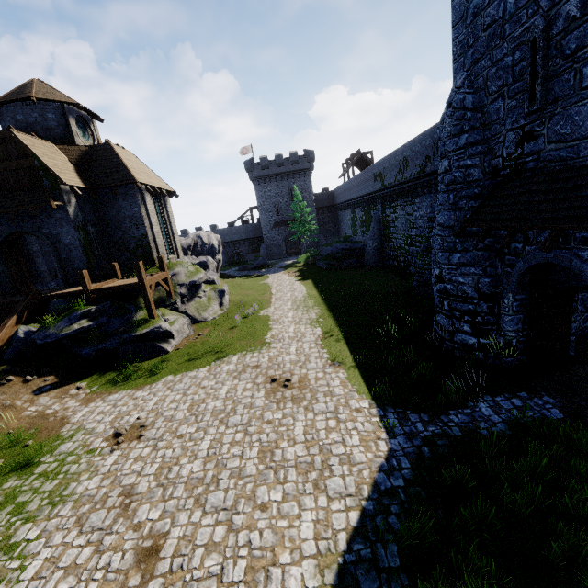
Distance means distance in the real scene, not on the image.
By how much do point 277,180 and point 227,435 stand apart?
4776 cm

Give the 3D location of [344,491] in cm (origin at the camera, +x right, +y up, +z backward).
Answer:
(115, -445, -664)

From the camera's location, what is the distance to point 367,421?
28.5 ft

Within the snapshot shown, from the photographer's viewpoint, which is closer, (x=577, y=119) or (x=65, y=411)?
(x=577, y=119)

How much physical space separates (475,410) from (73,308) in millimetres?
18063

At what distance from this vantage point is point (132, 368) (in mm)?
14477

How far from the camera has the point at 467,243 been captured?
10.8 m

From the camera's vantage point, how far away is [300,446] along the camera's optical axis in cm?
798

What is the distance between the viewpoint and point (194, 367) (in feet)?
44.8

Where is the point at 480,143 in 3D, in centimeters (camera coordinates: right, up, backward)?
(632, 511, -999)

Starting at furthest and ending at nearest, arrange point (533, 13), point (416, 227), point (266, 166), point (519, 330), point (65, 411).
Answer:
point (266, 166) → point (416, 227) → point (65, 411) → point (519, 330) → point (533, 13)

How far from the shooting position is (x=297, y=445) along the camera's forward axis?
8016 mm

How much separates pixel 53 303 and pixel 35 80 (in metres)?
16.7

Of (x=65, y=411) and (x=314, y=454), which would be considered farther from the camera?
(x=65, y=411)

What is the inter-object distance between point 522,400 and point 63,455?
1404 centimetres

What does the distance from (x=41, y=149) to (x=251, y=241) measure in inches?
1551

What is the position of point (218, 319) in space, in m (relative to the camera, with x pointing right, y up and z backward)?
(-5.32, -1.77, -20.62)

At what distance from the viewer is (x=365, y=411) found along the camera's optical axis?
9094 mm

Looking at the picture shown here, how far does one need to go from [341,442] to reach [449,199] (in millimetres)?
9488

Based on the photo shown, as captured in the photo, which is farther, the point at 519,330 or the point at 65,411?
the point at 65,411

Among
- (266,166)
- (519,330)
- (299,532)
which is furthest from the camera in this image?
(266,166)

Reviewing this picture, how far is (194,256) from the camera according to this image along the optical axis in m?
26.2

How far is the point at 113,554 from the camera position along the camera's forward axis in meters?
5.91
